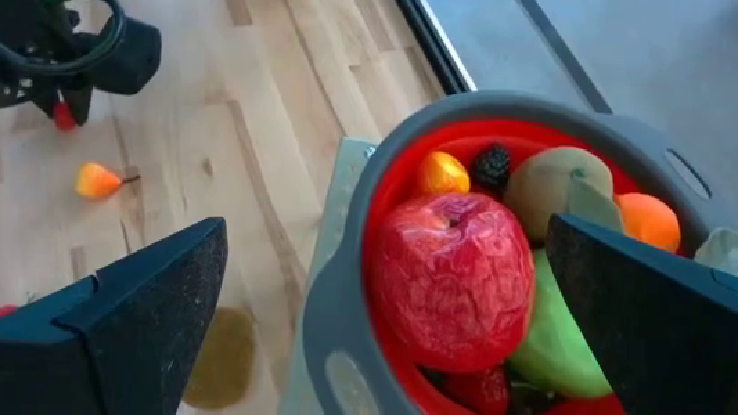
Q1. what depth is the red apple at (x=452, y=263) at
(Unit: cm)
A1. around 18 cm

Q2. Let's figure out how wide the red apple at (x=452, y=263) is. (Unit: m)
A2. around 0.07 m

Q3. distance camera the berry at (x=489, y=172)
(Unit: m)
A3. around 0.26 m

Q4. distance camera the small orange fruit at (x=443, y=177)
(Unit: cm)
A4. around 24 cm

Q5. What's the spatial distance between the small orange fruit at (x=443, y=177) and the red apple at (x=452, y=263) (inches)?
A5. around 3 in

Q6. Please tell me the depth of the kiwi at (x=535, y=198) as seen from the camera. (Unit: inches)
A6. around 9 in

